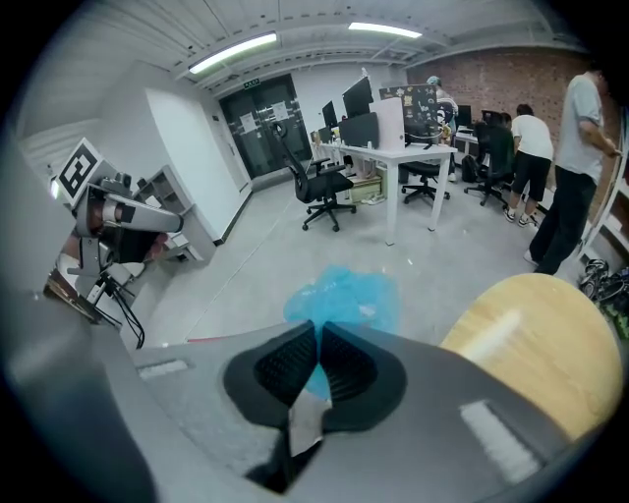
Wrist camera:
Could you tell me how far apart the blue bag at pixel column 344, row 296 and point column 247, row 126 really are (feet)?
15 feet
Based on this photo, what's the distance between point column 260, row 151 and point column 208, row 236 (feet)?
9 feet
the blue bag at pixel column 344, row 296 vs point column 320, row 259, which is further away
point column 320, row 259
which one closer to camera, point column 398, row 132 or point column 407, row 234?
point column 398, row 132
What's the distance to point column 247, row 126 from the camera position (feet)?
10 feet
Looking at this photo, what's the depth of point column 432, row 227 (feet)?
4 feet
